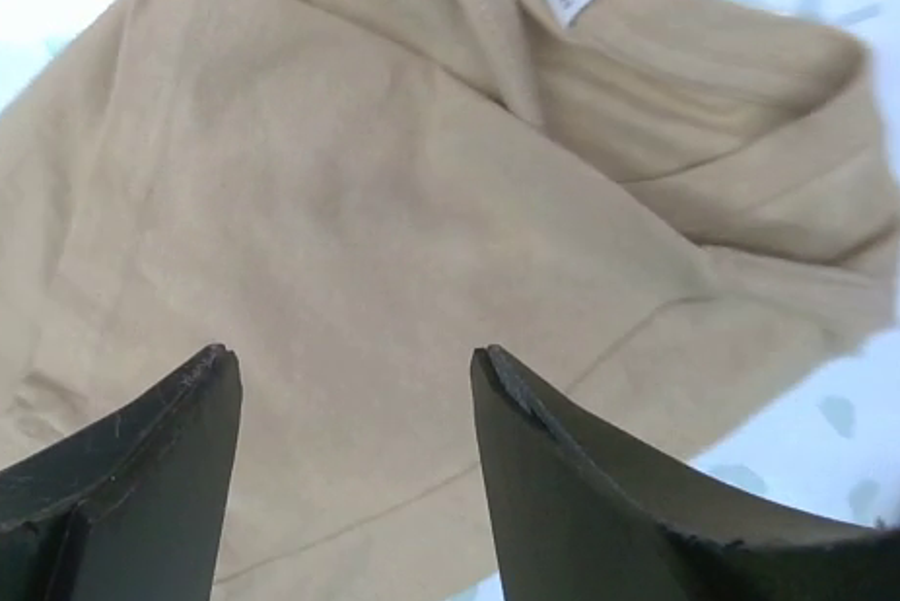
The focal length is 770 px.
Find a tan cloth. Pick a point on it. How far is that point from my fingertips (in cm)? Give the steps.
Where the fingertips would meet: pixel (352, 363), depth ≈ 14.9 cm
Tan cloth: pixel (329, 152), depth ≈ 24.5 cm
Ahead = object depth - fingertip depth = 24.5 - 14.9 = 9.6 cm
Right of the fingertips ≈ -0.8 cm
Down from the fingertips ≈ -5.6 cm
Total distance = sqrt(ahead^2 + right^2 + down^2) = sqrt(9.6^2 + (-0.8)^2 + (-5.6)^2) = 11.1 cm
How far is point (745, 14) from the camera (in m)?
0.217
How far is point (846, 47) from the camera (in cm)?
21.5
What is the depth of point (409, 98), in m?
0.237
